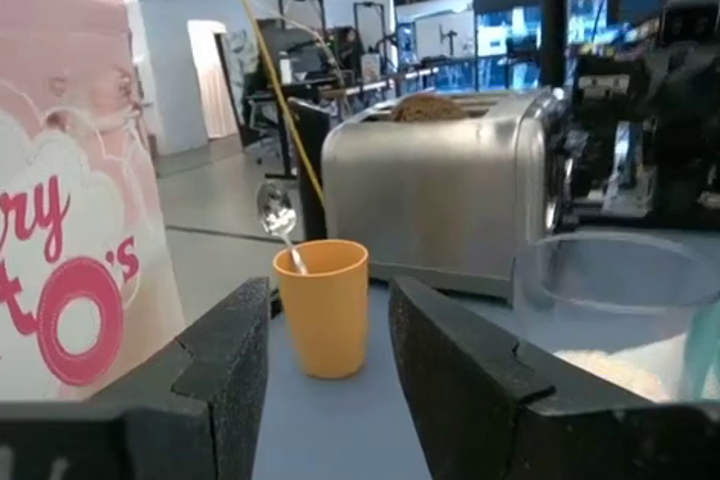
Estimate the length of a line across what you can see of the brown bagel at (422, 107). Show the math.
True span ≈ 7.3 cm
Endpoints: (395, 107), (462, 107)
Span in the image = 462 - 395 = 67 px
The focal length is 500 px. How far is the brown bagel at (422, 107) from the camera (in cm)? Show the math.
Distance = focal length * true span / span in the image = 500 * 7.3 / 67 = 54.5 cm
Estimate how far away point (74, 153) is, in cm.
17.2
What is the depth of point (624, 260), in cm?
26.1
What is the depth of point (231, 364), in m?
0.07
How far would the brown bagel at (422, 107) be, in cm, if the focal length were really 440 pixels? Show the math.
Distance = focal length * true span / span in the image = 440 * 7.3 / 67 = 47.9 cm
